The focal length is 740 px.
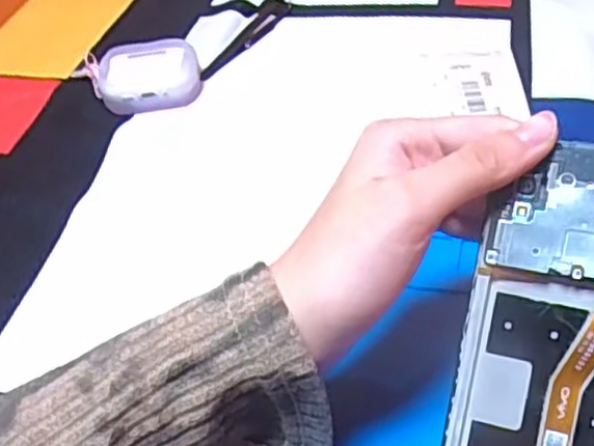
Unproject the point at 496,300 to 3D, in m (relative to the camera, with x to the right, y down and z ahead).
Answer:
(0.069, 0.027, 0.250)

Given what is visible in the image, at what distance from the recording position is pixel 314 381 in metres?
0.240

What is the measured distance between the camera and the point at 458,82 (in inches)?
18.47

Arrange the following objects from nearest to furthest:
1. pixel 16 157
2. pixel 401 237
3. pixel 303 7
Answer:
pixel 401 237, pixel 16 157, pixel 303 7

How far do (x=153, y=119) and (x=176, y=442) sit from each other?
0.933 feet

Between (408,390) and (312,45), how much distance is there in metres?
0.301

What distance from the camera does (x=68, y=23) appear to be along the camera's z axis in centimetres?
61.5

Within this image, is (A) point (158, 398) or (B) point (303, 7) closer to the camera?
(A) point (158, 398)

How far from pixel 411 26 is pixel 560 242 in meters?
0.348

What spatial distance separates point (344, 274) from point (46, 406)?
0.106m

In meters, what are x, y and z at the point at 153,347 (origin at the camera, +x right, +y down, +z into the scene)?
(-0.046, 0.040, 0.238)

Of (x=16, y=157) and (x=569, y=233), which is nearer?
(x=569, y=233)

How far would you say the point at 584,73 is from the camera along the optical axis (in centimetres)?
48.3

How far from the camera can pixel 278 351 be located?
0.766 feet

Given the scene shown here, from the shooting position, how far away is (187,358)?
0.236 meters

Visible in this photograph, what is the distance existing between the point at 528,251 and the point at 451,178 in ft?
0.125

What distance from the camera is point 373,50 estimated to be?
0.518m

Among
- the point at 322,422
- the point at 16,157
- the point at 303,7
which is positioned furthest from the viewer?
the point at 303,7

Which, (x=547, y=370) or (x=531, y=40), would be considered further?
(x=531, y=40)

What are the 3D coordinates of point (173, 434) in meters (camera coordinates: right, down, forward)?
(-0.041, 0.071, 0.246)

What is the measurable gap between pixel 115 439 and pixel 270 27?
39.1cm

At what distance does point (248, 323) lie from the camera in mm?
233

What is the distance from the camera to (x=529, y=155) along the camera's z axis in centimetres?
23.5
